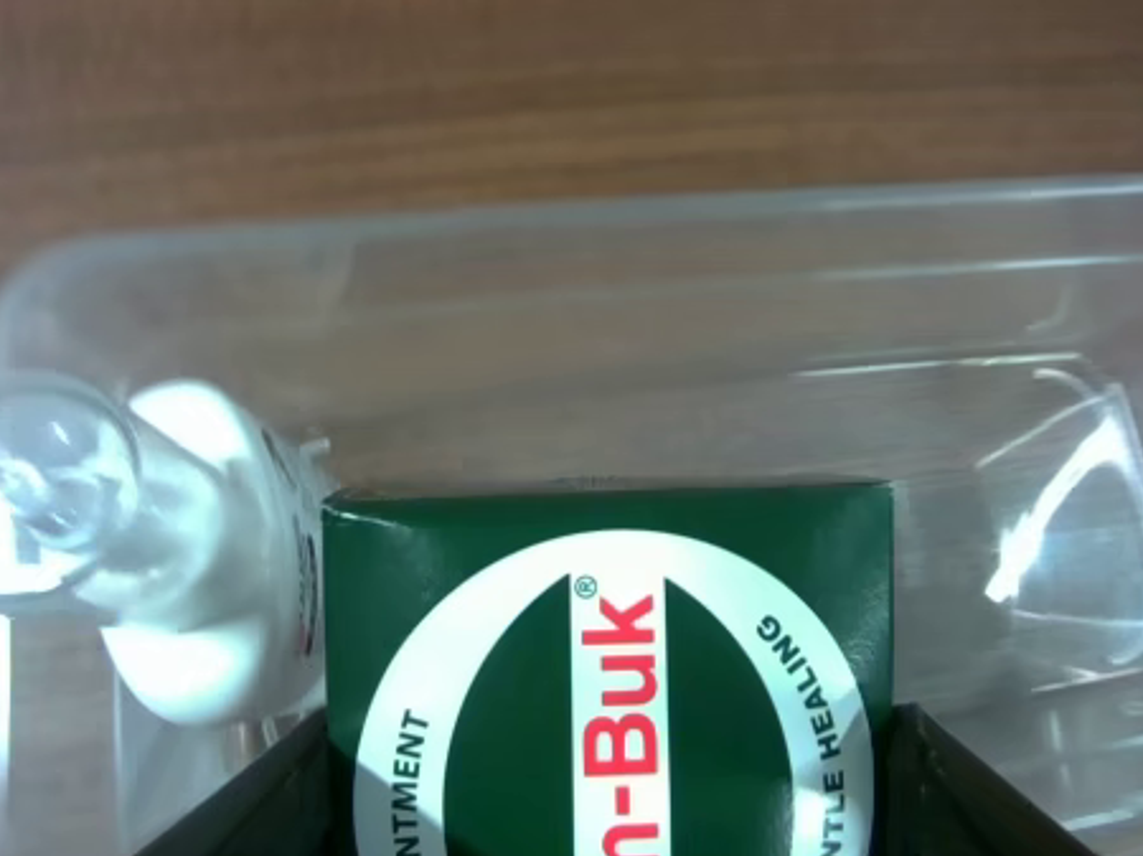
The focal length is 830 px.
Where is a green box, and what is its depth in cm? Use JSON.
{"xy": [610, 648], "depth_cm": 8.5}
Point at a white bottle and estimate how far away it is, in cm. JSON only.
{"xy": [125, 519], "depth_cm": 10.6}
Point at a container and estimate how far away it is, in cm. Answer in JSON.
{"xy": [1017, 346], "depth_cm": 28.7}
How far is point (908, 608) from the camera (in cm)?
25.8
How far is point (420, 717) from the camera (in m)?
0.083
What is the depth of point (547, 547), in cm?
8.5
